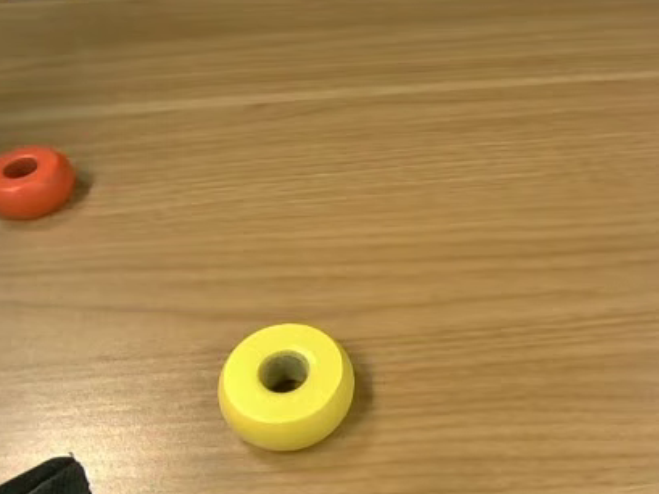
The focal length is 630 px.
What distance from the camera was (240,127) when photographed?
0.380 m

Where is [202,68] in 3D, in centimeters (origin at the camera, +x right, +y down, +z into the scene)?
(-8.5, -12.1, 43.6)

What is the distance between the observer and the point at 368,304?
0.894 feet

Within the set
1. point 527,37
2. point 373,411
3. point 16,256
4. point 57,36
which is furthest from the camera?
point 57,36

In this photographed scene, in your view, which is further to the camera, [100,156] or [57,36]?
[57,36]

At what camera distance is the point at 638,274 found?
0.891 feet

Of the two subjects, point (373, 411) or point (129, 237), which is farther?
point (129, 237)

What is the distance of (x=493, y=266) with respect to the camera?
282 millimetres

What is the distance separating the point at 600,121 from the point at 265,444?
0.894ft

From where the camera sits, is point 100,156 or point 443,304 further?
point 100,156

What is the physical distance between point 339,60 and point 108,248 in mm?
209

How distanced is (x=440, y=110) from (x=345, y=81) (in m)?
0.070

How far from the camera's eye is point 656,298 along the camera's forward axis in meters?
0.260

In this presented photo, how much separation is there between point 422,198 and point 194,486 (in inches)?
6.95

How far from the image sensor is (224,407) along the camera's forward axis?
221mm

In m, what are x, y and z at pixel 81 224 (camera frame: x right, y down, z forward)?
(-0.124, -0.011, 0.327)

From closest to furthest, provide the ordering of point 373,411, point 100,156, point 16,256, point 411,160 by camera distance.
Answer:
point 373,411
point 16,256
point 411,160
point 100,156

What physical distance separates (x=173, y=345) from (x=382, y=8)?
1.091ft

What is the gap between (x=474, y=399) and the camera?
0.767 ft

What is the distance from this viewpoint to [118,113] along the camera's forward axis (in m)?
0.401

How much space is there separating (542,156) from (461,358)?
14.6cm

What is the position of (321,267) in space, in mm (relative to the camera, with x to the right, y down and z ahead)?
(-3, 10, 291)

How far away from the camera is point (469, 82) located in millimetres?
400
